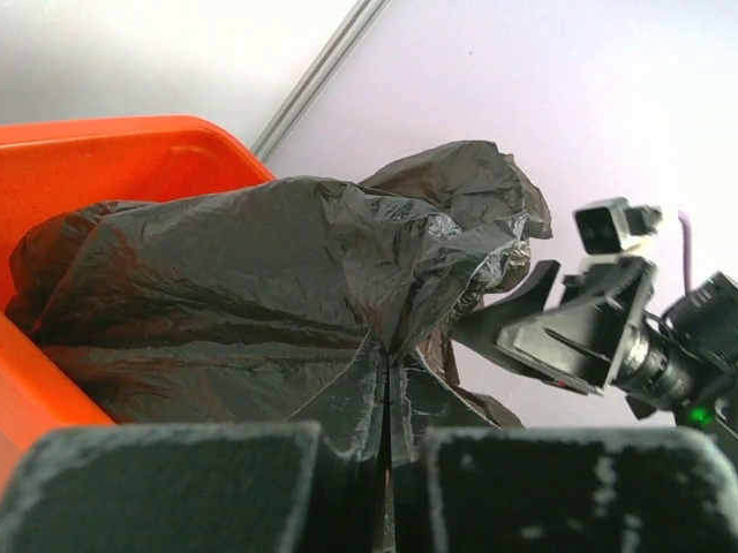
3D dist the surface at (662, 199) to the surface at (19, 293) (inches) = 29.7
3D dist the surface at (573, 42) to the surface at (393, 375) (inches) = 30.3
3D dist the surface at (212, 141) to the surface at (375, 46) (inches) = 19.8
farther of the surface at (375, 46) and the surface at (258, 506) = surface at (375, 46)
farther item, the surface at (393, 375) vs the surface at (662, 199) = surface at (662, 199)
